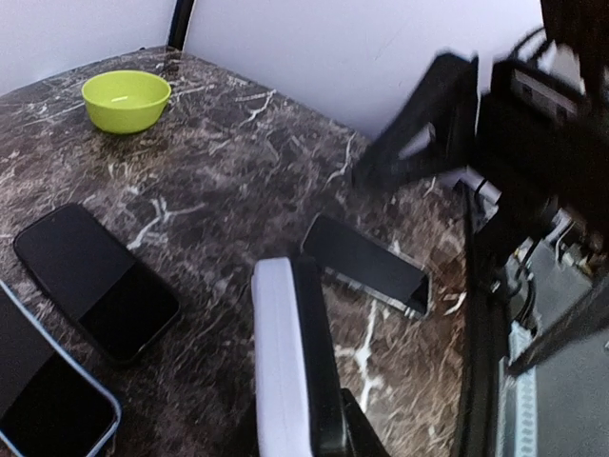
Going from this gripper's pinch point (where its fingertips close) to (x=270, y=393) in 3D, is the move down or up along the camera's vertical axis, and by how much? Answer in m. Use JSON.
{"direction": "up", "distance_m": 0.021}

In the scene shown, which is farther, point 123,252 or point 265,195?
point 265,195

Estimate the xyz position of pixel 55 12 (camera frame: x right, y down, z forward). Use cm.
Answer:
(-39.6, -35.6, 35.0)

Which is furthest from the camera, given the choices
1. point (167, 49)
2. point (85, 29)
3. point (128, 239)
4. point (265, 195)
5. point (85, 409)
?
point (167, 49)

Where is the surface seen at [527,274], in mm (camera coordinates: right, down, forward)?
(366, 71, 426)

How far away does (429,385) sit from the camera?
0.848ft

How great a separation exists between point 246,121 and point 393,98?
0.987 ft

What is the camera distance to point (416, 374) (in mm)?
262

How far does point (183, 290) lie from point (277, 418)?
20.8 centimetres

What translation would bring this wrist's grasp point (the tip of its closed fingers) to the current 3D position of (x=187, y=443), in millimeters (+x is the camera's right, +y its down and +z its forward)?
(-72, 81, 77)

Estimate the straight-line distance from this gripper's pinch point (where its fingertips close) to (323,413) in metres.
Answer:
0.038

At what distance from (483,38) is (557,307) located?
0.489 meters

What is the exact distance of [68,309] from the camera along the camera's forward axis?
188 mm

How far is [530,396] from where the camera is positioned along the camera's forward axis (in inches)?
10.97

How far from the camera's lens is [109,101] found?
0.359 metres

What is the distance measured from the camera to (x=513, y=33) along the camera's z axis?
1.375 ft

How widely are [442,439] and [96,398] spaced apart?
19.0cm

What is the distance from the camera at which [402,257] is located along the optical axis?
36.2 cm

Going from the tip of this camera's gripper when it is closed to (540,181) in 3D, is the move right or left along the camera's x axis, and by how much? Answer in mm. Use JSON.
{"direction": "right", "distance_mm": 113}

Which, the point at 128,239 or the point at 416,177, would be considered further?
the point at 128,239

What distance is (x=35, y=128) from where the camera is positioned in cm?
30.4

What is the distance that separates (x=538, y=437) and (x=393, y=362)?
214 mm

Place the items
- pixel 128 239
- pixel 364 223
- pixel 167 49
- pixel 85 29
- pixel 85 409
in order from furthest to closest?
1. pixel 167 49
2. pixel 85 29
3. pixel 364 223
4. pixel 128 239
5. pixel 85 409

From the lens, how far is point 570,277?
53.0 centimetres

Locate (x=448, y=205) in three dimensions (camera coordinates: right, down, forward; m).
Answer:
(0.257, -0.042, 0.512)

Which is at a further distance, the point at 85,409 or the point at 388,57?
the point at 388,57

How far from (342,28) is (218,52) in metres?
0.296
